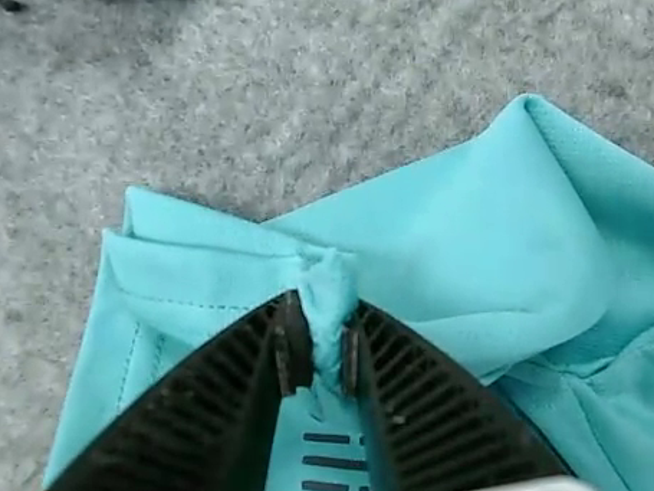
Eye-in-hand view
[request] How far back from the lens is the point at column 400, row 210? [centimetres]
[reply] I'd estimate 16.1 centimetres.
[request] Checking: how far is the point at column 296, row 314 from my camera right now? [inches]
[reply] It's roughly 5.0 inches from the lens.
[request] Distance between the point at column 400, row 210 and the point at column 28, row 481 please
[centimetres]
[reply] The distance is about 11.7 centimetres.
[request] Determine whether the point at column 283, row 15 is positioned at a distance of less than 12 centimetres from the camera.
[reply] no
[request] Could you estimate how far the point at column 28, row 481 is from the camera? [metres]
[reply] Somewhere near 0.173 metres.
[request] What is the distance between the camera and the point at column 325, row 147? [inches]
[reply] About 6.9 inches.
